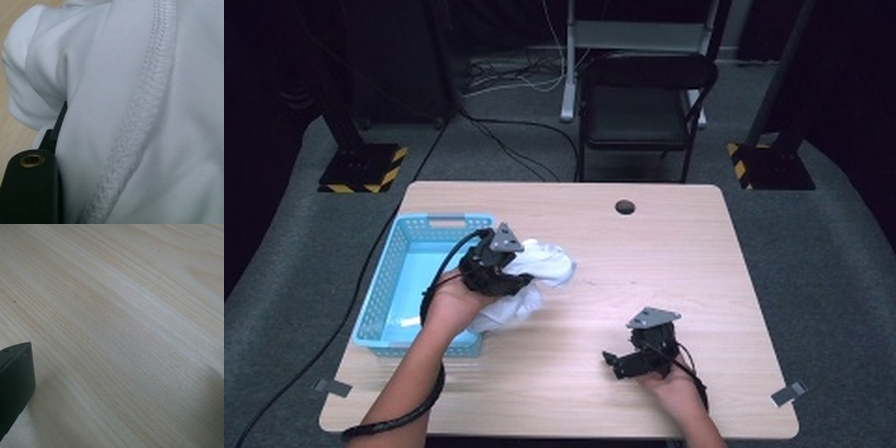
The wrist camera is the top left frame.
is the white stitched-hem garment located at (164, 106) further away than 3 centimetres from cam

Yep.

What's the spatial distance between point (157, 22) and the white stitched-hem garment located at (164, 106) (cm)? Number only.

2.4

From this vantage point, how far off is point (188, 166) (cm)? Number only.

7.0

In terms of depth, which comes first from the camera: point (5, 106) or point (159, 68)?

point (159, 68)

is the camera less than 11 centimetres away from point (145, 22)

Yep.

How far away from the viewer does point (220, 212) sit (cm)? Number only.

6.8

